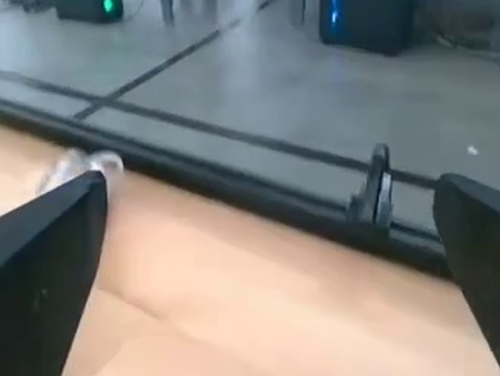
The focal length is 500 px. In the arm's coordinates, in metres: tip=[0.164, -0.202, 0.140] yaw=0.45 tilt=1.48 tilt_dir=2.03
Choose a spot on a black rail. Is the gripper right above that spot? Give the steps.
Black rail: pixel (235, 180)
Going straight down, the gripper lands: below the picture
Offset right in the picture ≈ -0.009 m
Offset up in the picture ≈ 0.218 m
Picture right, in the arm's axes = (cos(yaw), sin(yaw)) = (cos(0.45), sin(0.45)) = (0.900, 0.435)
Picture up, in the arm's axes = (-sin(yaw), cos(yaw)) = (-0.435, 0.900)
Move = offset right × picture right + offset up × picture up = -0.009 × (0.900, 0.435) + 0.218 × (-0.435, 0.900) = (-0.103, 0.192) m
New position = tip + move = (0.164, -0.202) + (-0.103, 0.192) = (0.061, -0.010) m
Length of the move = √((-0.103)² + 0.192²) = 0.218 m
Lined up (within 0.02 m)? 0.218 ≥ 0.02, so no
